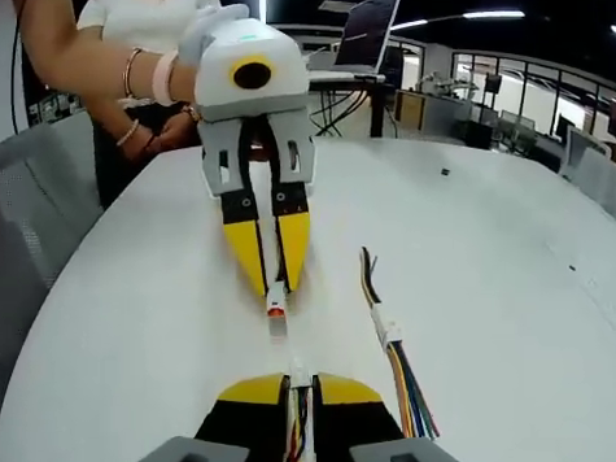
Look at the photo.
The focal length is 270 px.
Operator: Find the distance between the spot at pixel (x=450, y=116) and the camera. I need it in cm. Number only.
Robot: 431.6
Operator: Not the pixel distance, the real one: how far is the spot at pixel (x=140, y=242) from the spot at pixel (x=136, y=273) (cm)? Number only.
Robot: 5.2
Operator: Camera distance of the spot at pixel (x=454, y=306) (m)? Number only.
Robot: 0.183
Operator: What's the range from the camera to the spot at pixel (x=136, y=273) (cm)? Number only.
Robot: 20.6
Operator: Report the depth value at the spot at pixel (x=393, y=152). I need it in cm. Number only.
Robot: 52.3
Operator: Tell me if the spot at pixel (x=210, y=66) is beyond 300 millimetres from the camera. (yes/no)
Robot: No
